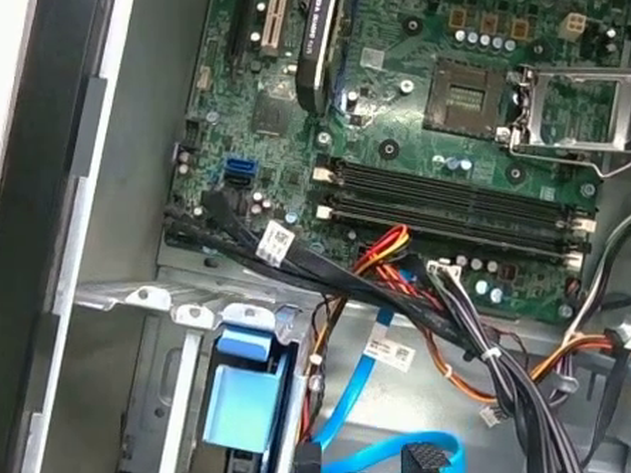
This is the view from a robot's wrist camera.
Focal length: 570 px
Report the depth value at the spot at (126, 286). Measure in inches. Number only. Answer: 9.9
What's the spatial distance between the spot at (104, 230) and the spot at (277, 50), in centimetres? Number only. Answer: 14.7
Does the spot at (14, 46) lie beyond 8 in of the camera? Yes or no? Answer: yes
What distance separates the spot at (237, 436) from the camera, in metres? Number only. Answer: 0.185
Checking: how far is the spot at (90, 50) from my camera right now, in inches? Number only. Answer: 7.0
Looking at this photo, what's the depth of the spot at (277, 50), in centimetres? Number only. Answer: 32.3
